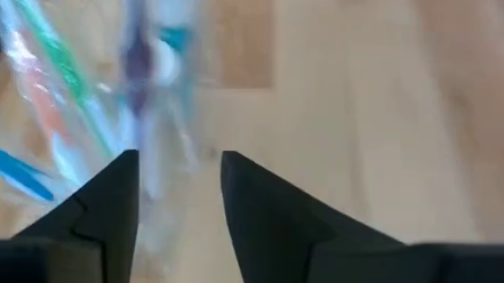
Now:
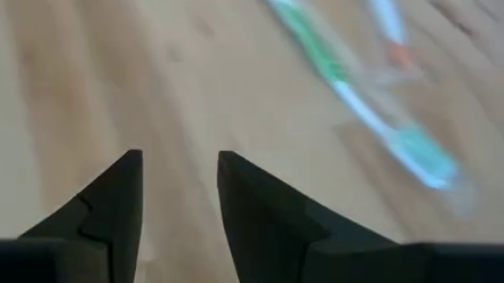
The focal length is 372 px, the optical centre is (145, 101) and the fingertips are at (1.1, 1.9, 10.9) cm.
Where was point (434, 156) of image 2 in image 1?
out of view
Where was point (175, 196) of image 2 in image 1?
out of view
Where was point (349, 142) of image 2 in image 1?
out of view
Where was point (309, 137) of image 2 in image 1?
out of view
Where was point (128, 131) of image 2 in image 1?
out of view
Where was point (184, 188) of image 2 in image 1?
out of view
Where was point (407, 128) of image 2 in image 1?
out of view
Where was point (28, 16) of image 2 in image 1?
[455, 54]
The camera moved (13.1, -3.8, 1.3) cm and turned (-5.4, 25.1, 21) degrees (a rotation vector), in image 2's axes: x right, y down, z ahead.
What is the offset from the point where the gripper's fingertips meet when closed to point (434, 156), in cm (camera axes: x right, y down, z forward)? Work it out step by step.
Same point in image 1: out of view, so can't triangulate
Depth by eye ≈ 18.3 cm
Right of the camera ≈ 14.4 cm
Down from the camera ≈ 2.7 cm
Offset = (right, down, depth) - fingertips = (14.4, 2.7, 18.3) - (1.1, 1.9, 10.9) = (13.3, 0.8, 7.4) cm
Between the fingers? no
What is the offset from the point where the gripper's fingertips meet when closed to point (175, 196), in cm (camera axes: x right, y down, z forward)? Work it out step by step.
Same point in image 1: out of view, so can't triangulate
Depth by eye ≈ 18.8 cm
Right of the camera = (x - centre x) × depth / focal length = (175 - 145) × 18.8 / 372 = 1.5 cm
Down from the camera = (y - centre y) × depth / focal length = (196 - 101) × 18.8 / 372 = 4.8 cm
Offset = (right, down, depth) - fingertips = (1.5, 4.8, 18.8) - (1.1, 1.9, 10.9) = (0.4, 2.9, 7.9) cm
Between the fingers? no
